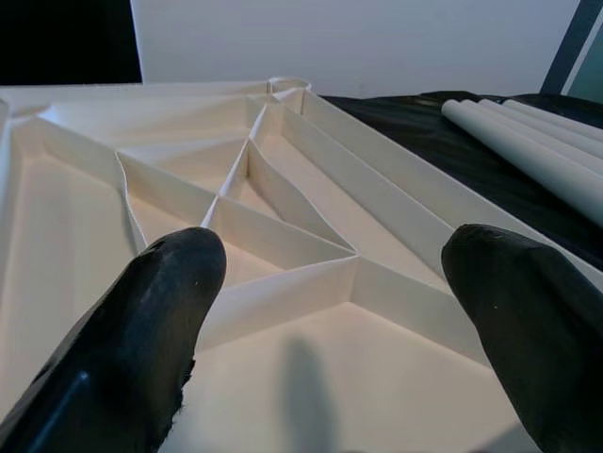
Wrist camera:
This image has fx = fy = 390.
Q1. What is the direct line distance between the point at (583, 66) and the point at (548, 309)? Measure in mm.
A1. 1109 millimetres

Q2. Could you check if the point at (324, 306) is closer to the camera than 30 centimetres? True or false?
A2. true

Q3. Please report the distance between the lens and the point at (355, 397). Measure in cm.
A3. 17.5 centimetres

